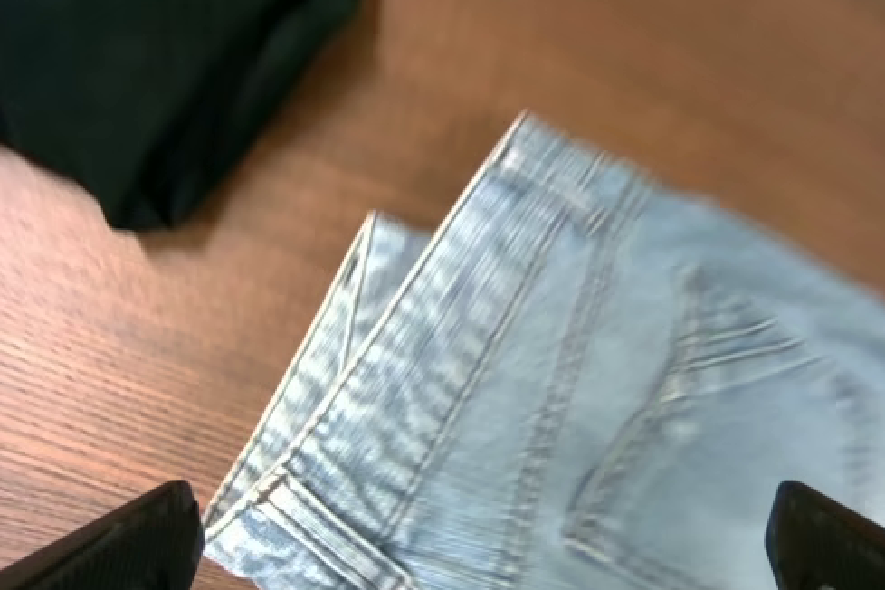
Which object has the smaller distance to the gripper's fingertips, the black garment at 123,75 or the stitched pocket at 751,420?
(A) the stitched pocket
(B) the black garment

(B) the black garment

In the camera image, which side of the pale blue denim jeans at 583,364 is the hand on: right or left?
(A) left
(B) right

(A) left

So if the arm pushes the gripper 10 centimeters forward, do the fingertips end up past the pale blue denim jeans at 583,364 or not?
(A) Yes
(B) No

(B) No

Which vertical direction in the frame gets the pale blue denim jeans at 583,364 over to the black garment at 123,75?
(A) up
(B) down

(A) up

